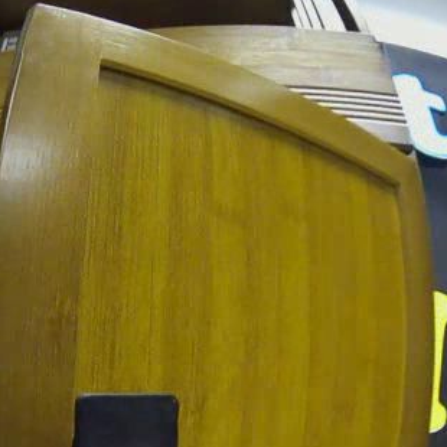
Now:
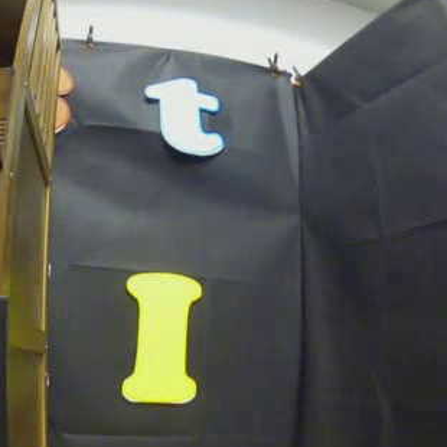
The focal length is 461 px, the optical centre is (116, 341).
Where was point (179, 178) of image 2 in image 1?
[424, 181]
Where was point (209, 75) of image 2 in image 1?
[425, 72]
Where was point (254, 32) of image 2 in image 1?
[437, 28]
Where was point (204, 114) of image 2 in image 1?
[434, 114]
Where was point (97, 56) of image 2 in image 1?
hidden
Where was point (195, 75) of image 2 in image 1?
[413, 71]
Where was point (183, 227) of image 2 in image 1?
[435, 236]
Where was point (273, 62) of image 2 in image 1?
out of view
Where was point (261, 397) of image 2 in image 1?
out of view
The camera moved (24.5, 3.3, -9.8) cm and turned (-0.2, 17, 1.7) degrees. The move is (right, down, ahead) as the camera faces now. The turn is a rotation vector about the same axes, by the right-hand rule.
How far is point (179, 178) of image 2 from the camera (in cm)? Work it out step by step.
Match in image 1: (424, 181)
Lens distortion: too large to triangulate
Depth ≈ 103.5 cm
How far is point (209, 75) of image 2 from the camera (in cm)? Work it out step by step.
Match in image 1: (425, 72)
Lens distortion: too large to triangulate
Depth ≈ 107.0 cm
